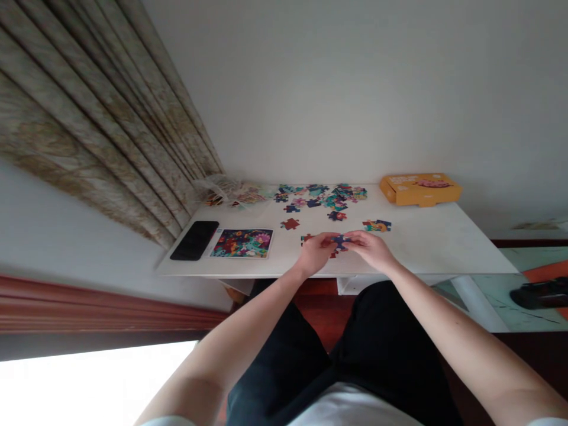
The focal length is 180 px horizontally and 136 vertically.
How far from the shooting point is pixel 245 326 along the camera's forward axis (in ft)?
0.966

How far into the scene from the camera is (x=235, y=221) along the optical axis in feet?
2.044

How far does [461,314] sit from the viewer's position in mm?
257

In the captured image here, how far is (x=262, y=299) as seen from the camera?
32.0 cm

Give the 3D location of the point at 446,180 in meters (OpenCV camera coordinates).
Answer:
(0.568, -0.149, 0.570)

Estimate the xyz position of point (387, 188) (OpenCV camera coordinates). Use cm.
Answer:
(36.6, -11.6, 60.3)

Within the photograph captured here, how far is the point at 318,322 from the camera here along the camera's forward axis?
918 mm

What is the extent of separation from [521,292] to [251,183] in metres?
1.043

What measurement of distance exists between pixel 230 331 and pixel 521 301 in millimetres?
902

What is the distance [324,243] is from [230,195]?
0.393m

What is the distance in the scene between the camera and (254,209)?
2.149 feet

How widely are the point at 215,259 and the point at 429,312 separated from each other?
0.487 meters

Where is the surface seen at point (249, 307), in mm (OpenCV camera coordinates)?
(-55, 208, 315)

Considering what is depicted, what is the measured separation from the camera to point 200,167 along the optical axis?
659 mm

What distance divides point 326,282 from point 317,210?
2.554ft

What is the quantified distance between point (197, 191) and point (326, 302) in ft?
3.199

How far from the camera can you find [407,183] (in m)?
0.587

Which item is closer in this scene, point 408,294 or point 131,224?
point 408,294

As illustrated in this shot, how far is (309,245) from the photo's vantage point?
15.42 inches
